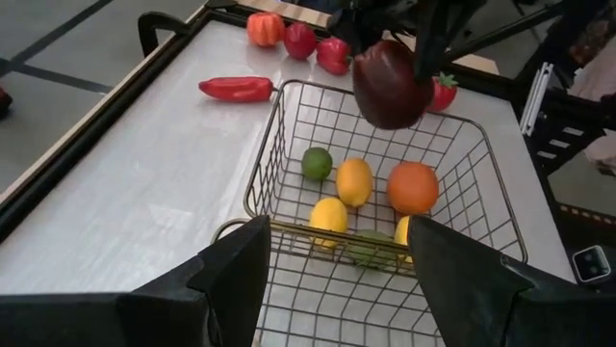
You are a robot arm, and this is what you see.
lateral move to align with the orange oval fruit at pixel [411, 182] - 12 cm right.
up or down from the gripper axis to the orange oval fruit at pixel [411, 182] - Down.
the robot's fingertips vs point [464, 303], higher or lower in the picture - Higher.
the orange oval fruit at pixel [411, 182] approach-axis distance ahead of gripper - 30 cm.
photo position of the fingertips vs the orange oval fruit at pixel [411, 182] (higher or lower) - Lower.
